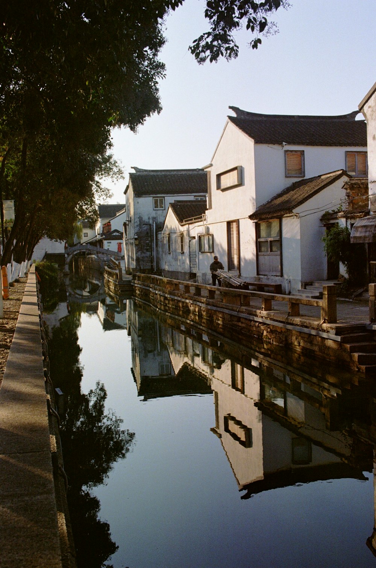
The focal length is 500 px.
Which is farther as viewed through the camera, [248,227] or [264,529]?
[248,227]

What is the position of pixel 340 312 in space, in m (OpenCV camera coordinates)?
(3.76, 0.71, 12.41)

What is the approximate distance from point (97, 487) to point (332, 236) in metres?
11.5

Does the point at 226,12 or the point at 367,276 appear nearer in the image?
the point at 226,12

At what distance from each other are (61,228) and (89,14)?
2890cm

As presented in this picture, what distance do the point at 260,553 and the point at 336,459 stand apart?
2.45 m

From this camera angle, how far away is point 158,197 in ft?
129

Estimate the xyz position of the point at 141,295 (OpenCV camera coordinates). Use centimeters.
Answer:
(-294, 72, 3158)

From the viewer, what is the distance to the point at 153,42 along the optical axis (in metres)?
13.1

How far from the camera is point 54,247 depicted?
70562 mm

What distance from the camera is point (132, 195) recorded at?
131ft

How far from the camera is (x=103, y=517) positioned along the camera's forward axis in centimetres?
536

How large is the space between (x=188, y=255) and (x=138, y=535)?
78.2ft

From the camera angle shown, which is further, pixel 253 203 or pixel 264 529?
pixel 253 203

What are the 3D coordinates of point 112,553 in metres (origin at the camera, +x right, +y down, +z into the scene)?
(-0.71, 2.52, 4.70)

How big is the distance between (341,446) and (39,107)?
8478 millimetres

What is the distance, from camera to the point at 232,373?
11602mm

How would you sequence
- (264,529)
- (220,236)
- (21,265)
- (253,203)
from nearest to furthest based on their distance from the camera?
(264,529) → (253,203) → (220,236) → (21,265)

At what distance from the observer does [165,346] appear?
1585 cm

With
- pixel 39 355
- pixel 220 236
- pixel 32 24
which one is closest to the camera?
pixel 32 24

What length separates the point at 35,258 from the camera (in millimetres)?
65688

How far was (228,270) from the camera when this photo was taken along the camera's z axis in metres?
22.6

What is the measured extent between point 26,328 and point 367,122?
10.5 meters
